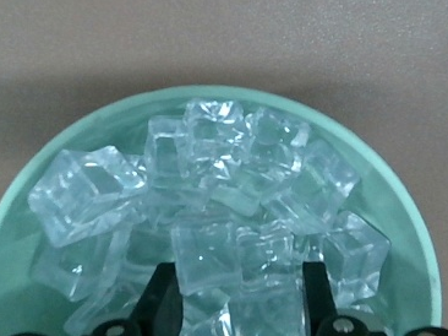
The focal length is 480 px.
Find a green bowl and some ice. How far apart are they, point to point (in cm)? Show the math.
Green bowl: at (12, 303), depth ≈ 14.4 cm
Ice: at (77, 198), depth ≈ 14.2 cm
Offset in the image plane ≈ 3.9 cm
Depth offset = 14.4 − 14.2 = 0.2 cm
Distance = √(offset in the image plane² + depth offset²) = √(3.9² + 0.2²) = 3.9 cm
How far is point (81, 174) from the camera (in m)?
0.141
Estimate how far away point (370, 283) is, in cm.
15.8
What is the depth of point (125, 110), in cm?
13.1
